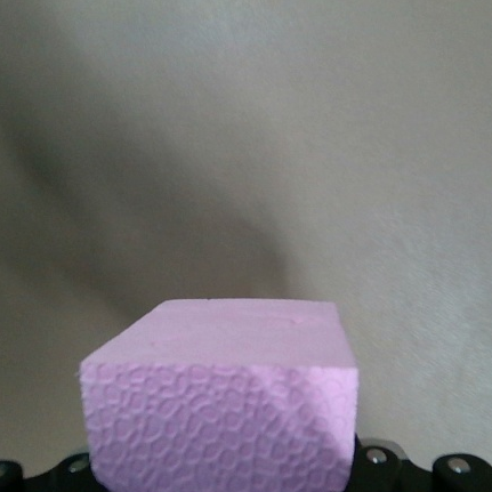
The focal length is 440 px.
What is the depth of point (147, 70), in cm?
21.8
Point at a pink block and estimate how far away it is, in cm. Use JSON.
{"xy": [219, 402], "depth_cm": 9.9}
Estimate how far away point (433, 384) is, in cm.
22.1
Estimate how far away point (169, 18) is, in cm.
21.5
